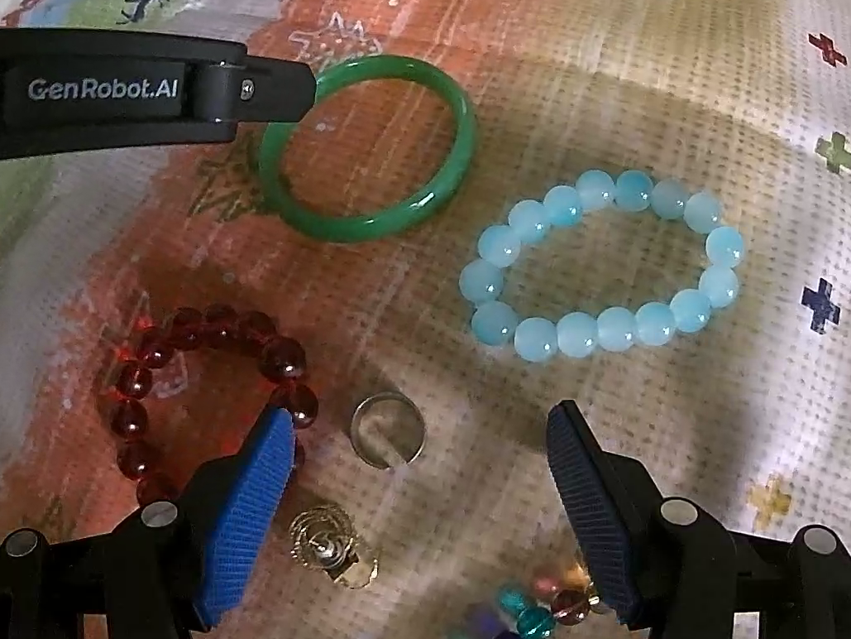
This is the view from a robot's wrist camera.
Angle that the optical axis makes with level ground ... 71 degrees
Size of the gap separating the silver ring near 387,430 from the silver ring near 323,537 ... 1.4 centimeters
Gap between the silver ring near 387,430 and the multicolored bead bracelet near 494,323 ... 2.4 centimeters
